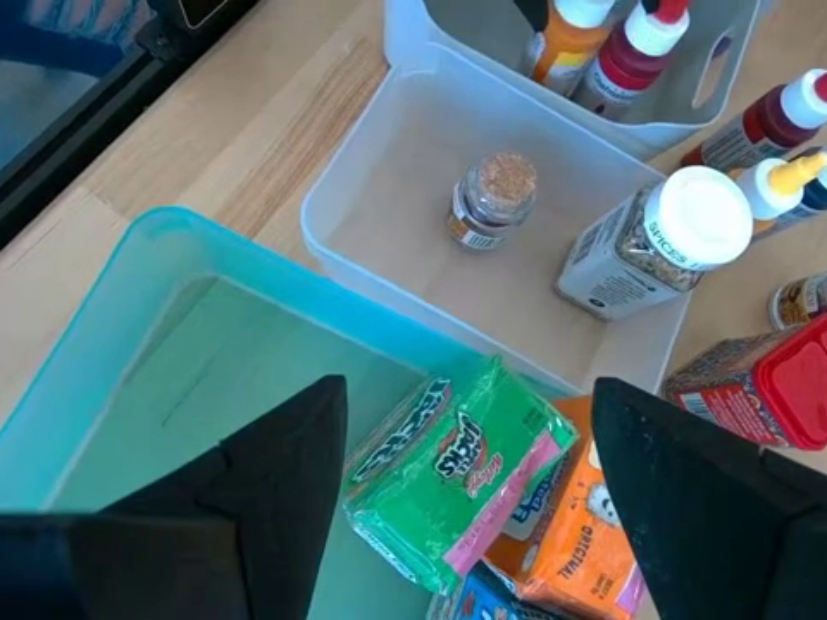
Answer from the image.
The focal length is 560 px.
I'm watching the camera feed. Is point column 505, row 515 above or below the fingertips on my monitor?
Point column 505, row 515 appears below the fingertips in the picture.
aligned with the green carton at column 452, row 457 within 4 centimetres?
no
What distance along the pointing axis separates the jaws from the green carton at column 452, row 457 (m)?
The green carton at column 452, row 457 is 0.053 metres ahead.
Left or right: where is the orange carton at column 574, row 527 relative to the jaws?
Should be right.
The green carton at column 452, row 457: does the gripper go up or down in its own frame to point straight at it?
Move down.
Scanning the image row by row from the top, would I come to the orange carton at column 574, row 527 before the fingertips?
No.
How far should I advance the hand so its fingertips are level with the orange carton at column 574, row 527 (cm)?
The orange carton at column 574, row 527: 4.7 centimetres.
